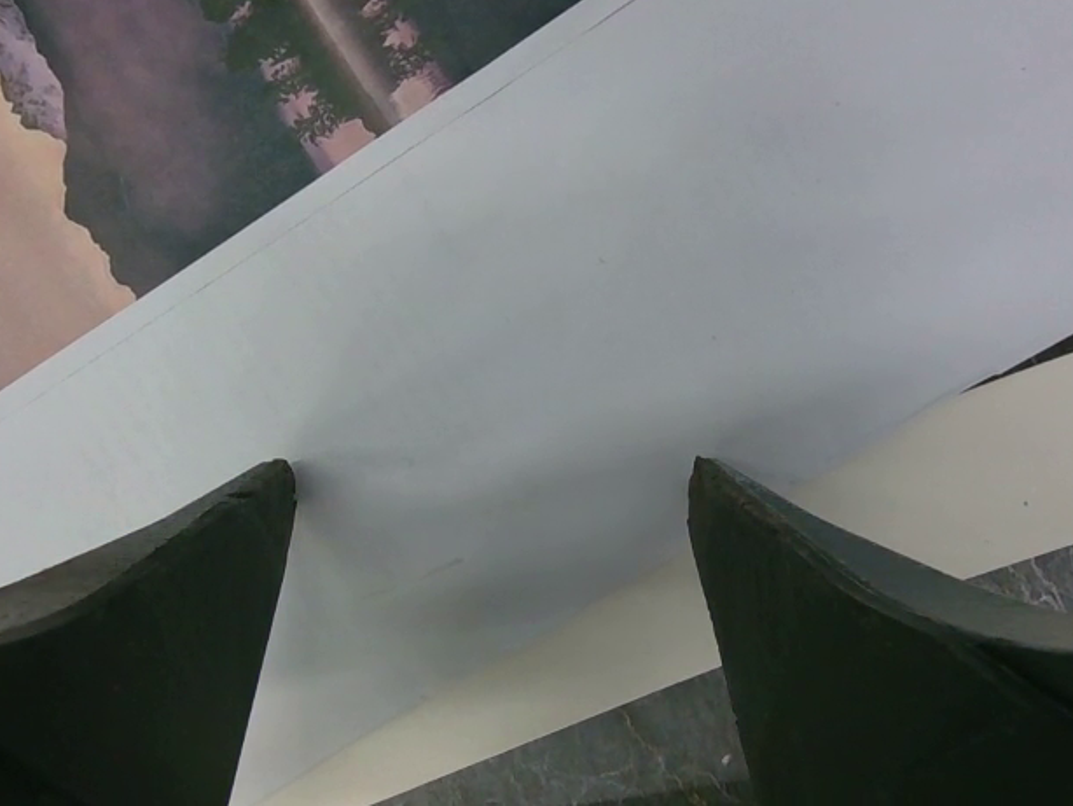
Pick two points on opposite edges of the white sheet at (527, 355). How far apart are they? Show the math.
Actual size ≈ 9.9 cm
Edges: (396, 127), (649, 567)
Apparent size = √((649 - 396)² + (567 - 127)²) = 508 px
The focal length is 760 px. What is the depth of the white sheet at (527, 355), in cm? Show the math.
Depth = focal length × actual size / apparent size = 760 × 9.9 / 508 = 14.8 cm
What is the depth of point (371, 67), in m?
0.145
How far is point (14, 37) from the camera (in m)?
0.149
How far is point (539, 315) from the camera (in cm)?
14.6
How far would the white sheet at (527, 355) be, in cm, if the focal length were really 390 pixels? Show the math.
Depth = focal length × actual size / apparent size = 390 × 9.9 / 508 = 7.6 cm
